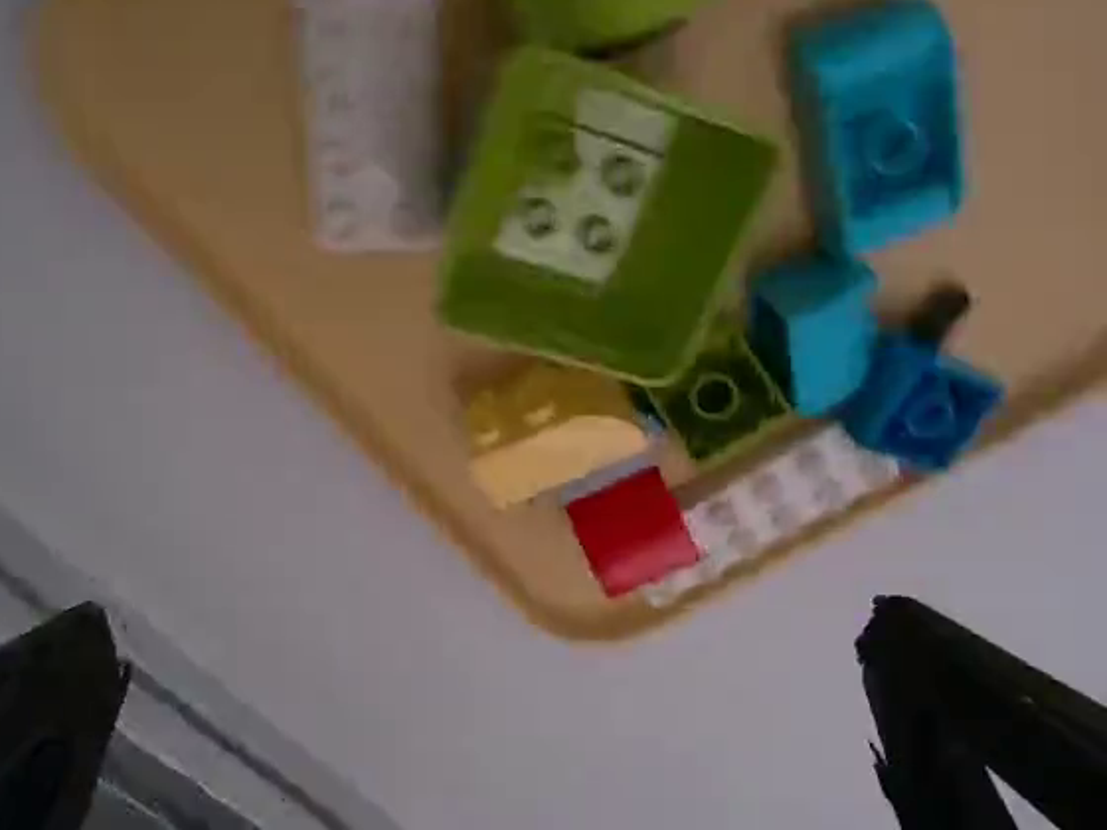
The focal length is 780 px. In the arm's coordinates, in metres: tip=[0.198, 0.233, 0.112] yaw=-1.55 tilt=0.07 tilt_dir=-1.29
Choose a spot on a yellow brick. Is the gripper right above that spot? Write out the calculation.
Yellow brick: pixel (534, 408)
Where the gripper would land: (466, 343)
Offset right in the picture ≈ 0.019 m
Offset up in the picture ≈ -0.030 m
Picture right, in the arm's axes = (cos(yaw), sin(yaw)) = (cos(-1.55), sin(-1.55)) = (0.021, -1.000)
Picture up, in the arm's axes = (-sin(yaw), cos(yaw)) = (1.000, 0.021)
Move = offset right × picture right + offset up × picture up = 0.019 × (0.021, -1.000) + (-0.030) × (1.000, 0.021) = (-0.030, -0.020) m
Target = tip + move = (0.198, 0.233) + (-0.030, -0.020) = (0.168, 0.213) m
Length of the move = √((-0.030)² + (-0.020)²) = 0.036 m
Lined up (within 0.02 m)? 0.036 ≥ 0.02, so no
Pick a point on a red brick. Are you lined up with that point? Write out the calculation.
Red brick: pixel (633, 530)
Where the gripper would land: (466, 343)
Offset right in the picture ≈ 0.051 m
Offset up in the picture ≈ -0.076 m
Picture right, in the arm's axes = (cos(yaw), sin(yaw)) = (cos(-1.55), sin(-1.55)) = (0.021, -1.000)
Picture up, in the arm's axes = (-sin(yaw), cos(yaw)) = (1.000, 0.021)
Move = offset right × picture right + offset up × picture up = 0.051 × (0.021, -1.000) + (-0.076) × (1.000, 0.021) = (-0.075, -0.053) m
Target = tip + move = (0.198, 0.233) + (-0.075, -0.053) = (0.123, 0.180) m
Length of the move = √((-0.075)² + (-0.053)²) = 0.092 m
Lined up (within 0.02 m)? 0.092 ≥ 0.02, so no
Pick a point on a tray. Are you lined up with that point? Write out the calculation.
Tray: pixel (267, 287)
Where the gripper would land: (466, 343)
Offset right in the picture ≈ -0.054 m
Offset up in the picture ≈ 0.000 m
Picture right, in the arm's axes = (cos(yaw), sin(yaw)) = (cos(-1.55), sin(-1.55)) = (0.021, -1.000)
Picture up, in the arm's axes = (-sin(yaw), cos(yaw)) = (1.000, 0.021)
Move = offset right × picture right + offset up × picture up = -0.054 × (0.021, -1.000) + 0.000 × (1.000, 0.021) = (-0.001, 0.054) m
Target = tip + move = (0.198, 0.233) + (-0.001, 0.054) = (0.197, 0.287) m
Length of the move = √((-0.001)² + 0.054²) = 0.054 m
Lined up (within 0.02 m)? 0.054 ≥ 0.02, so no
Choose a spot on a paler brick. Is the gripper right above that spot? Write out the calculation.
Paler brick: pixel (564, 459)
Where the gripper would land: (466, 343)
Offset right in the picture ≈ 0.027 m
Offset up in the picture ≈ -0.045 m
Picture right, in the arm's axes = (cos(yaw), sin(yaw)) = (cos(-1.55), sin(-1.55)) = (0.021, -1.000)
Picture up, in the arm's axes = (-sin(yaw), cos(yaw)) = (1.000, 0.021)
Move = offset right × picture right + offset up × picture up = 0.027 × (0.021, -1.000) + (-0.045) × (1.000, 0.021) = (-0.044, -0.028) m
Target = tip + move = (0.198, 0.233) + (-0.044, -0.028) = (0.154, 0.205) m
Length of the move = √((-0.044)² + (-0.028)²) = 0.052 m
Lined up (within 0.02 m)? 0.052 ≥ 0.02, so no
